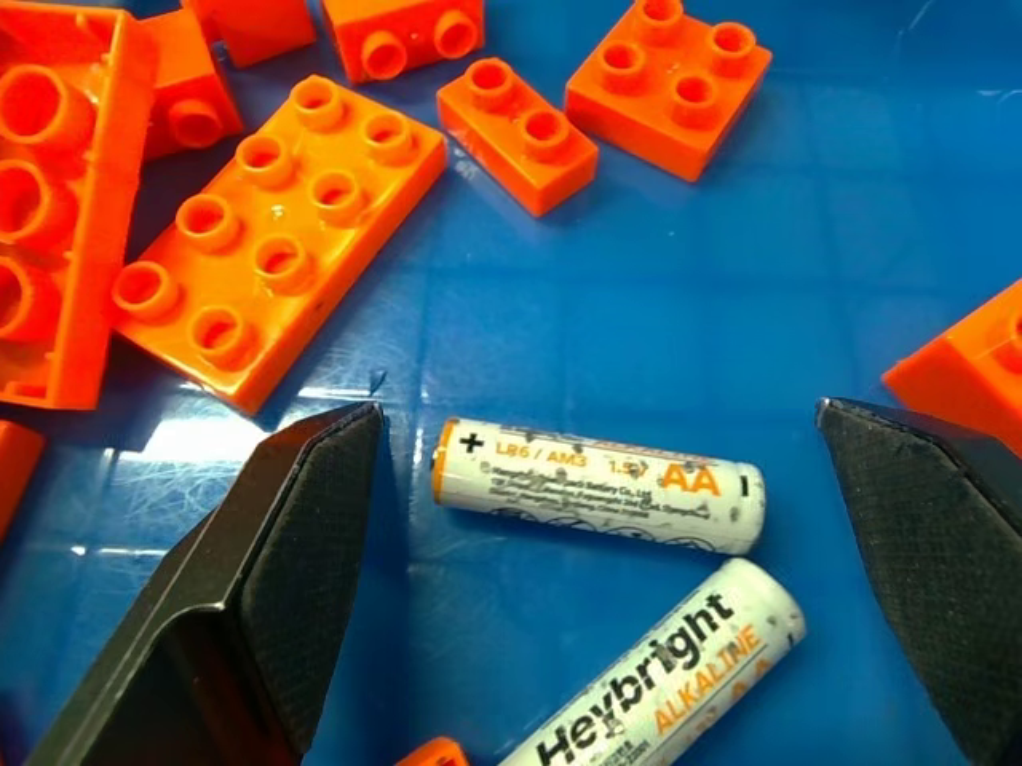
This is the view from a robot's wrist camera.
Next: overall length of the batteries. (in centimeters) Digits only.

4.9

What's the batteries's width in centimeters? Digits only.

1.3

